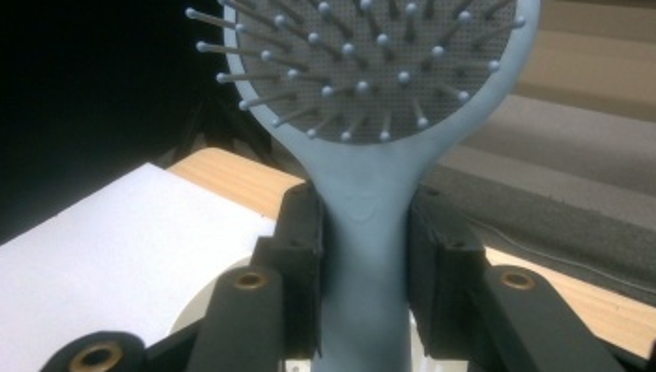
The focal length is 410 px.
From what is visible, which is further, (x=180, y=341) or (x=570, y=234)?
(x=570, y=234)

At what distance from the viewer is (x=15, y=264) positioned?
15.40 inches

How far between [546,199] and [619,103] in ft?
1.335

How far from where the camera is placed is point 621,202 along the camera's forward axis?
1.532 meters

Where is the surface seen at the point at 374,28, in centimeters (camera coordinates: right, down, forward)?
(0.9, -3.1, 8.1)

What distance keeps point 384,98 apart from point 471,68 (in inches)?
0.73

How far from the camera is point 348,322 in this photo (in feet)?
0.304

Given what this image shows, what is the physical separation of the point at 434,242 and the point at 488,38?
42 mm

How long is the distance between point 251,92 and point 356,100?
0.91 inches

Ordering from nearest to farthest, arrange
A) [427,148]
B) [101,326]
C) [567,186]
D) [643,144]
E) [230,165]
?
[427,148]
[101,326]
[230,165]
[567,186]
[643,144]

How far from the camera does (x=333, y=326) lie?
94 mm

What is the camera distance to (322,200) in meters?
0.094

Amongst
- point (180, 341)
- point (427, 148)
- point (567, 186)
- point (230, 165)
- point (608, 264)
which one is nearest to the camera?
point (180, 341)

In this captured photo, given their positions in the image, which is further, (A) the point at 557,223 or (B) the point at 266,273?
(A) the point at 557,223

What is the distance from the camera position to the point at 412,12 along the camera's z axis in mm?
79

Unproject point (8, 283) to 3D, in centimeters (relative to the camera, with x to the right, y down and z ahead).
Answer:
(-29.7, 9.0, 37.2)

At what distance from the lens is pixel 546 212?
1.501 m

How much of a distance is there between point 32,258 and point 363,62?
0.444m

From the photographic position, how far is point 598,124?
81.12 inches

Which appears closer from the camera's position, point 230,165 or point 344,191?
point 344,191

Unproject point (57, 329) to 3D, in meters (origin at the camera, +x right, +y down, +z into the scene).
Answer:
(-0.224, 0.119, 0.331)

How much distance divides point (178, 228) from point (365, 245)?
0.380 m

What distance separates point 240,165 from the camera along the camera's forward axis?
1.807 feet
